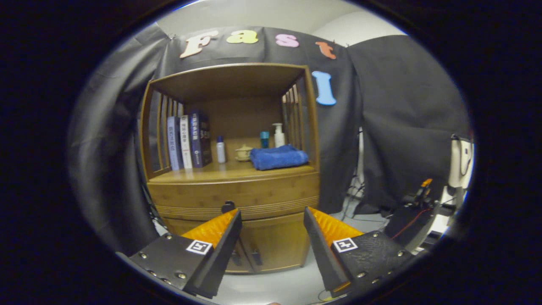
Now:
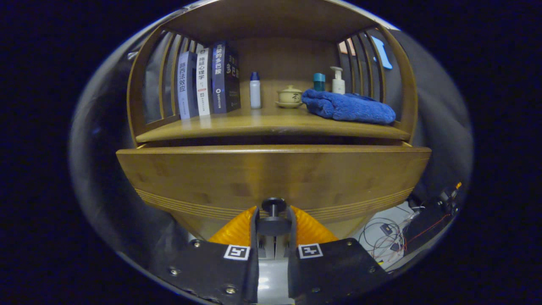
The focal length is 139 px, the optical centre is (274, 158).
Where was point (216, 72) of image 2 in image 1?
[194, 137]
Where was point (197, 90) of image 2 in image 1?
[182, 150]
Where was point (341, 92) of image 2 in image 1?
[279, 144]
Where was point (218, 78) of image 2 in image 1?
[195, 142]
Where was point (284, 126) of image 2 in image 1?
[229, 178]
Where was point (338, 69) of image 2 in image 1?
[278, 125]
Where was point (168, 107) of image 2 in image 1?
[164, 160]
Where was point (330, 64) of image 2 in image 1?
[275, 118]
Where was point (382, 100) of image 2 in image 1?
[302, 147]
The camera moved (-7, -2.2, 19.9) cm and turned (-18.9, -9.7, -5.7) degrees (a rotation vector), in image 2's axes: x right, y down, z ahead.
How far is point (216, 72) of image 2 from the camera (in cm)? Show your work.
In image 1: (194, 137)
Lens distortion: too large to triangulate
Depth by eye ≈ 26.7 cm
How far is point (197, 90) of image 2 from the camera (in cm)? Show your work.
In image 1: (182, 150)
Lens distortion: too large to triangulate
Depth by eye ≈ 29.1 cm
